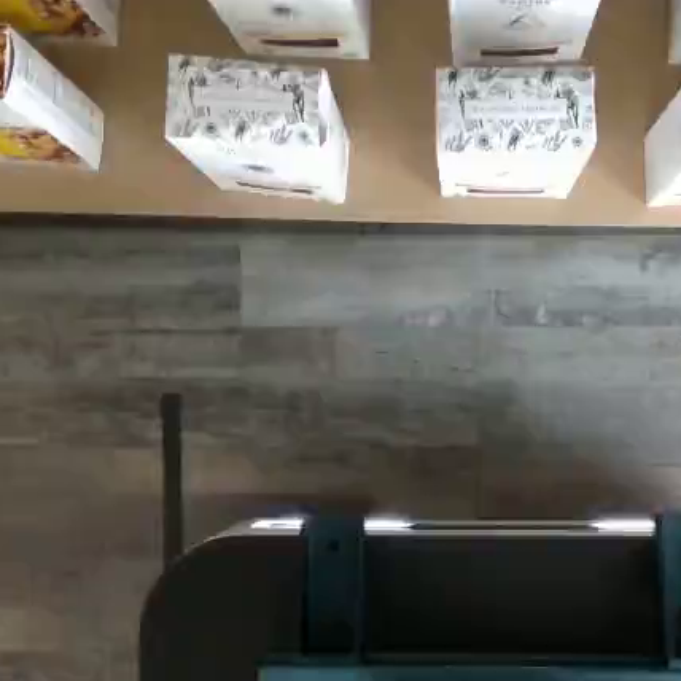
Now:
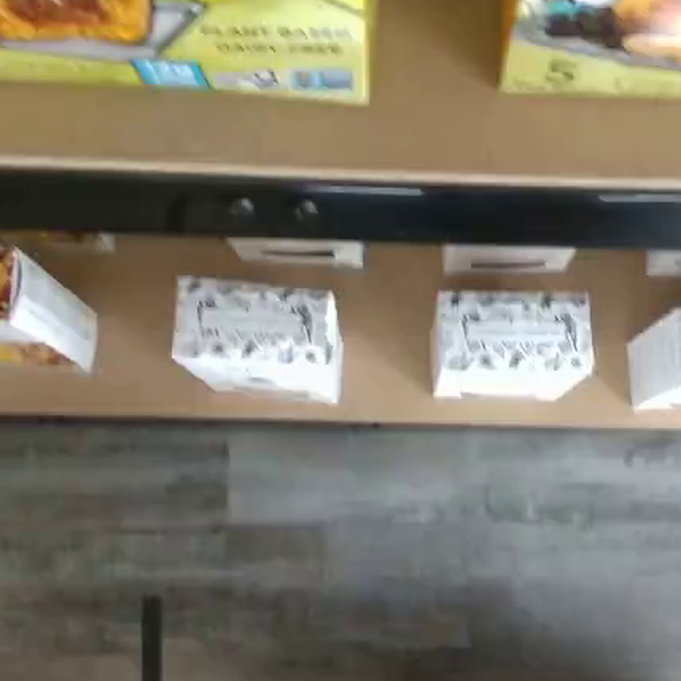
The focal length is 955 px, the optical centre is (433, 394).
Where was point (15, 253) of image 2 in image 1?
[7, 31]
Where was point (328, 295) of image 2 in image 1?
[321, 72]
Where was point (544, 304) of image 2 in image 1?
[546, 79]
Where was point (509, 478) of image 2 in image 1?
[521, 281]
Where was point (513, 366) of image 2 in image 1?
[511, 146]
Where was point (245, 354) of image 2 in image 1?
[238, 134]
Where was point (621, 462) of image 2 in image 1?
[636, 265]
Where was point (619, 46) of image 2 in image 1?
out of view
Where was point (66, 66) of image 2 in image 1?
out of view
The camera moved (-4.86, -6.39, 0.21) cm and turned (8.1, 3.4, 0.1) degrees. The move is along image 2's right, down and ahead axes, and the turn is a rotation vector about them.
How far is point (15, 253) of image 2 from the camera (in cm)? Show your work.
Match in image 1: (7, 31)
Lens distortion: small
Corrected for the turn = (7, 31) rotated by (-8.1, -3.4, -0.1) degrees = (-43, 172)
Shift in y = 172 - 253 = -81 px
Pixels from centre = 172 - 394 = -222 px
Depth = (focal length · move down - pixels from centre · move ahead) / shift = (955 · (-6.39) - (-222) · 0.21) / (-81) = (-6102.45 - (-46.62)) / (-81) = -6055.83 / (-81) = 74.8 cm
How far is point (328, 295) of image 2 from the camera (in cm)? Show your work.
Match in image 1: (321, 72)
Lens distortion: small
Corrected for the turn = (321, 72) rotated by (-8.1, -3.4, -0.1) degrees = (268, 215)
Shift in y = 215 - 295 = -80 px
Pixels from centre = 215 - 394 = -179 px
Depth = (focal length · move down - pixels from centre · move ahead) / shift = (955 · (-6.39) - (-179) · 0.21) / (-80) = (-6102.45 - (-37.59)) / (-80) = -6064.86 / (-80) = 75.8 cm
